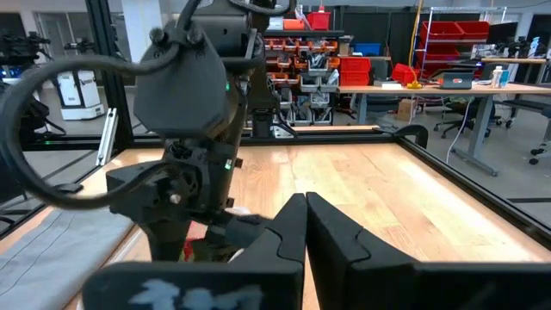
Along the camera's viewing axis, the spot at (x=498, y=51) is 3.1 metres out.
In the comparison between the spot at (x=54, y=99) and the spot at (x=225, y=150), the closer to the camera is the spot at (x=225, y=150).
The distance from the camera to the spot at (x=452, y=132) minus the distance to the spot at (x=214, y=106) comes out to 2.9 metres.
In this image, the depth of the spot at (x=77, y=78) is roughly 3.3 metres.
